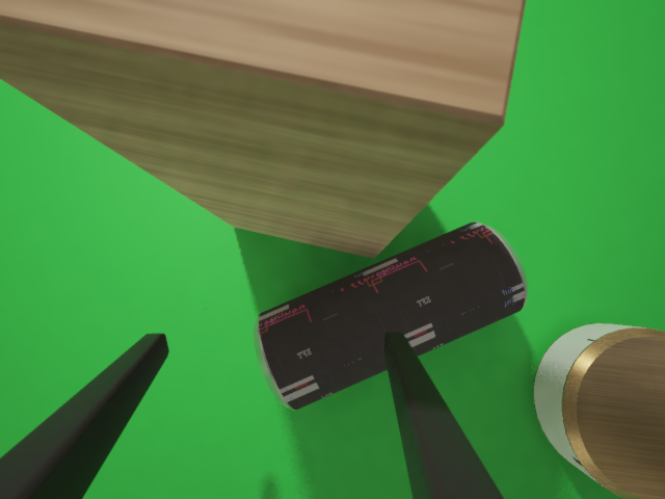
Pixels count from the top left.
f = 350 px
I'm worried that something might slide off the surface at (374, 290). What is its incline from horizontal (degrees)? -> 32 deg.
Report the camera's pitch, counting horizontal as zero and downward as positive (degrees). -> 83 deg.
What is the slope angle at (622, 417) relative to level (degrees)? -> 0 deg.
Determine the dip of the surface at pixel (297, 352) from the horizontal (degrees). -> 4 deg.
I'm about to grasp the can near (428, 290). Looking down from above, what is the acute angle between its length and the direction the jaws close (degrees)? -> 23 deg.
